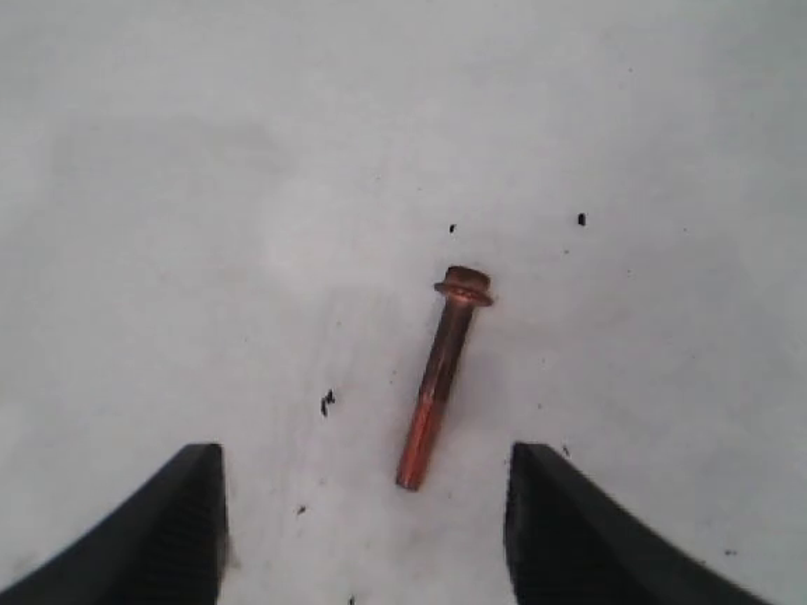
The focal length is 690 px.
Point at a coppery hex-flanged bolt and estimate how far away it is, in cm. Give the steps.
Pixel: (465, 286)
Opposite edges: (405, 443), (472, 270)
Size in the image = sqrt((472 - 405)**2 + (443 - 270)**2) = 186 px
Physical size ~ 6.3 cm
Depth = focal length * physical size / size in the image = 690 * 6.3 / 186 = 23.4 cm
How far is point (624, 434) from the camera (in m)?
0.226
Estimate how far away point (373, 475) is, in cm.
23.4
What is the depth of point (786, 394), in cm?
22.1
